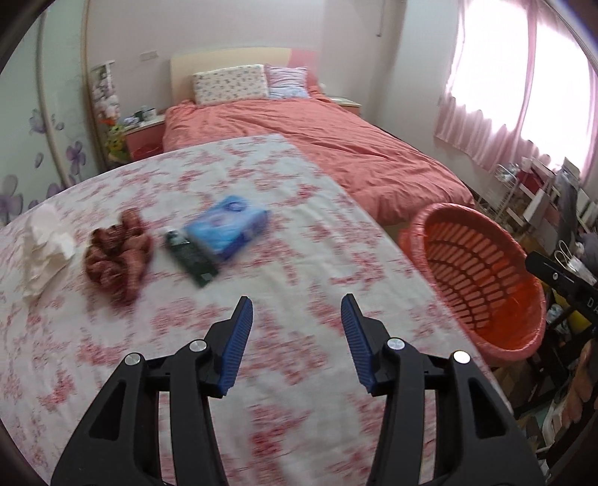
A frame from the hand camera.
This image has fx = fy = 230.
Is the spot at pixel (306, 82) more remote from the camera than the spot at pixel (193, 177)?
1. Yes
2. No
1
What is the depth value of the spot at pixel (327, 276)?
1. 4.0 inches
2. 15.6 inches
3. 30.7 inches
4. 7.9 inches
4
Compute the depth of the spot at pixel (219, 127) in camera coordinates.
1. 48.0 inches
2. 86.1 inches
1
